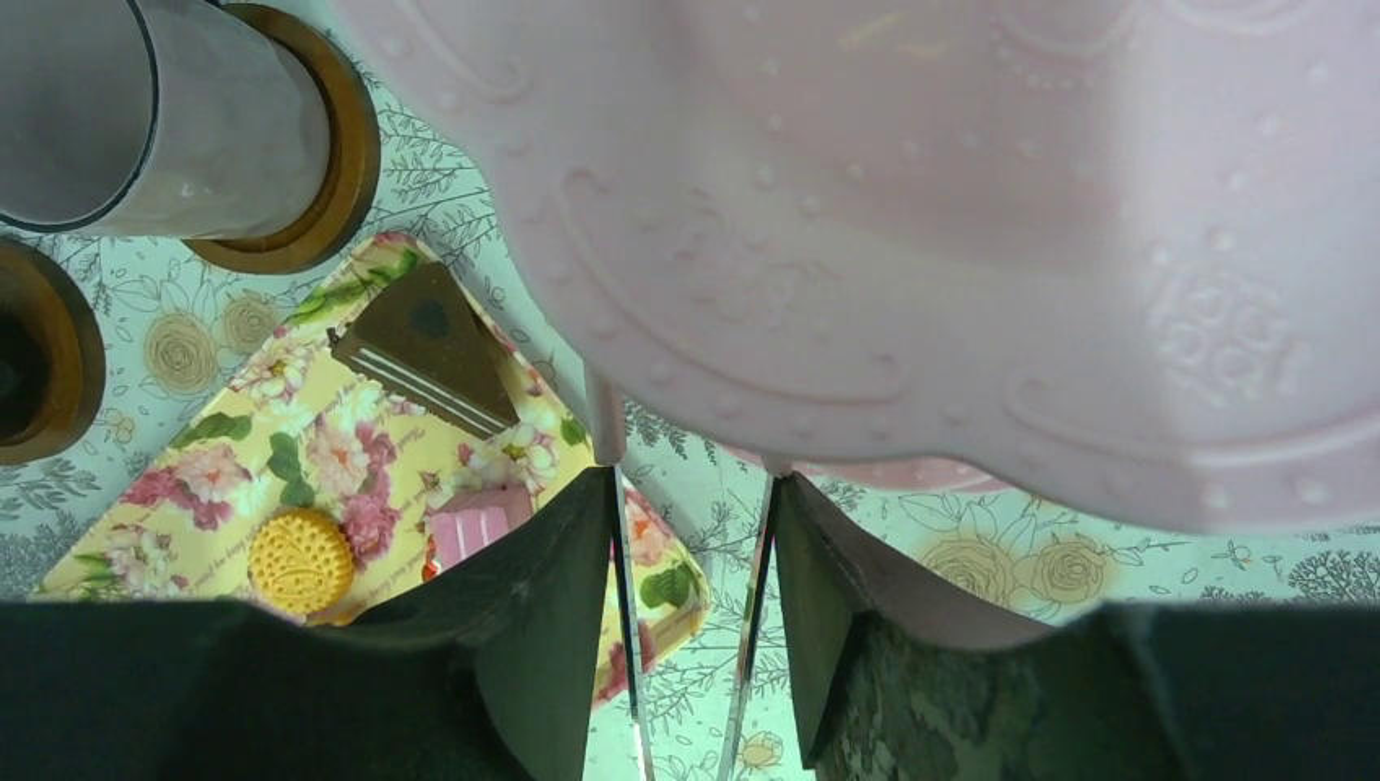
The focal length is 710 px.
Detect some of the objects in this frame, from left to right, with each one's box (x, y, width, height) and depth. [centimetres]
round wooden coaster: [0, 239, 106, 226], 32.2 cm
clear glass cup: [0, 0, 330, 239], 27.0 cm
floral tray: [37, 234, 673, 469], 31.9 cm
round wooden coaster: [184, 3, 197, 272], 29.3 cm
round yellow cookie: [249, 509, 104, 106], 31.4 cm
toy chocolate cake slice: [332, 264, 187, 175], 26.4 cm

